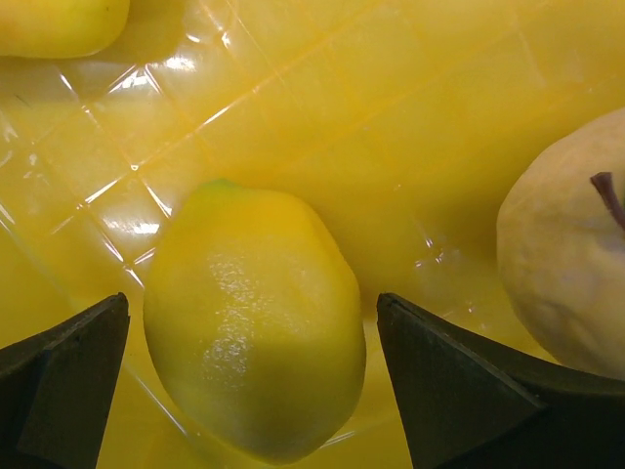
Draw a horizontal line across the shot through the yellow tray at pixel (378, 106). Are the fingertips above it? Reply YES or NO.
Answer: NO.
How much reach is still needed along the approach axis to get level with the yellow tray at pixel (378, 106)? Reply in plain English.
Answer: In the gripper's forward direction, the gap from the tips to the yellow tray at pixel (378, 106) measures 4.2 cm.
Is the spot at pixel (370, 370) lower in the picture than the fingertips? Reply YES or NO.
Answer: YES.
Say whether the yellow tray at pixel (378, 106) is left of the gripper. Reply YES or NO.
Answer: NO
